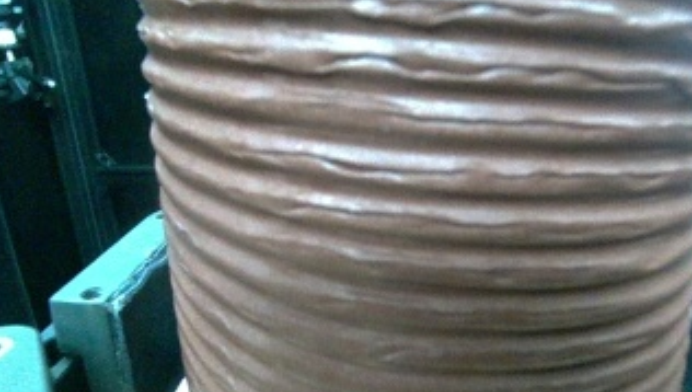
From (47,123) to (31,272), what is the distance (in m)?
0.369

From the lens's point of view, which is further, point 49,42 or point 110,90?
point 110,90

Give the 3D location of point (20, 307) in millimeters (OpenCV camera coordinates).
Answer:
(-768, 265, 1170)

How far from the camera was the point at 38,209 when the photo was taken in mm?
1215

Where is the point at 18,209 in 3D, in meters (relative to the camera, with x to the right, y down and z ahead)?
(-0.773, 0.031, 1.172)

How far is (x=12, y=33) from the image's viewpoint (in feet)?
3.583

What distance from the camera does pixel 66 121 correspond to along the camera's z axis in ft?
3.901

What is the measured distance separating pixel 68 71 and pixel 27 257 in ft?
1.501

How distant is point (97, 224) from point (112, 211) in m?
0.057

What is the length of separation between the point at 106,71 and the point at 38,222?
0.409 meters

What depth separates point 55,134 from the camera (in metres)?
1.219

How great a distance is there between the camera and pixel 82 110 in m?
1.210

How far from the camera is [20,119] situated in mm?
1175

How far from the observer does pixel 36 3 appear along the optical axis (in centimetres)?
110.2

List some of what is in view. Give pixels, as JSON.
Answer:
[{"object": "cup", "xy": [439, 206]}]

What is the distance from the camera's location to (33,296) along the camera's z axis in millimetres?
1200
